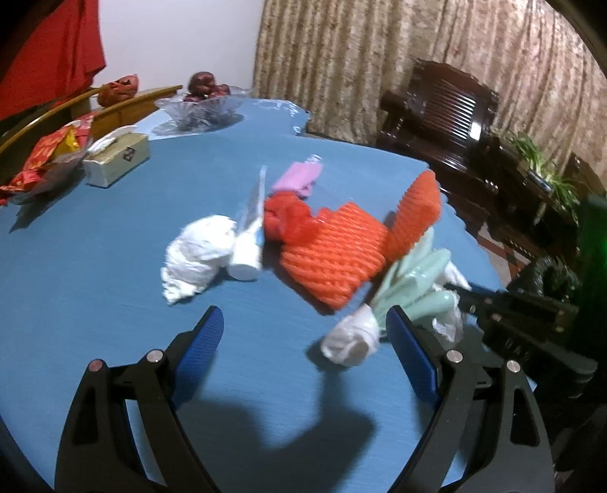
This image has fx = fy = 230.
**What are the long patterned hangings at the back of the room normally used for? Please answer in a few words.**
Covering a window and blocking light

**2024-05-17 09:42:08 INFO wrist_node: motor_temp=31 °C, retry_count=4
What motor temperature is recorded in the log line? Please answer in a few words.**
31 °C

**Find the distance between point column 327, row 414 and the camera. Round it.**
5 inches

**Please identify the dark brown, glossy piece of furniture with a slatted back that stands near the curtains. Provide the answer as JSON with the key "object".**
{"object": "wooden chair"}

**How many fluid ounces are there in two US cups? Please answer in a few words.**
16 US fluid ounces

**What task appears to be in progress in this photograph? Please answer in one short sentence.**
A robot appears to be handling or sorting assorted items on a blue-covered table.

